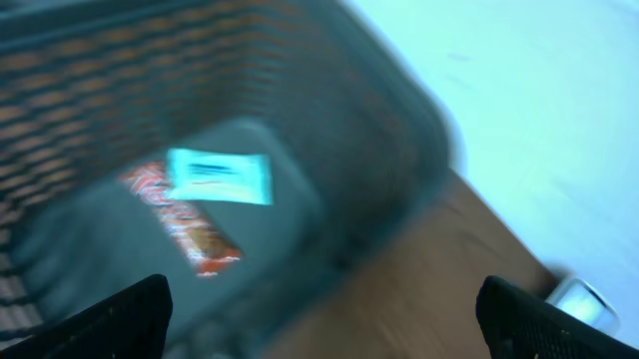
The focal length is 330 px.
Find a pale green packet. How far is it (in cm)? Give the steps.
Pixel: (212, 176)
Opposite edges: (168, 173), (270, 179)
Size in the image = √((270 − 168)² + (179 − 173)²) = 102 px
Real size ≈ 14.2 cm
Distance from the camera = focal length × real size ÷ size in the image = 330 × 14.2 ÷ 102 = 45.9 cm
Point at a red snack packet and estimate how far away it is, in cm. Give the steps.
Pixel: (212, 253)
Opposite edges: (141, 167), (223, 268)
Size in the image = √((223 − 141)² + (268 − 167)²) = 130 px
Real size ≈ 17.9 cm
Distance from the camera = focal length × real size ÷ size in the image = 330 × 17.9 ÷ 130 = 45.4 cm
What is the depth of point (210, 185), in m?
0.459
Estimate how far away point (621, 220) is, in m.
0.490
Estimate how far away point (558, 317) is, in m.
0.067
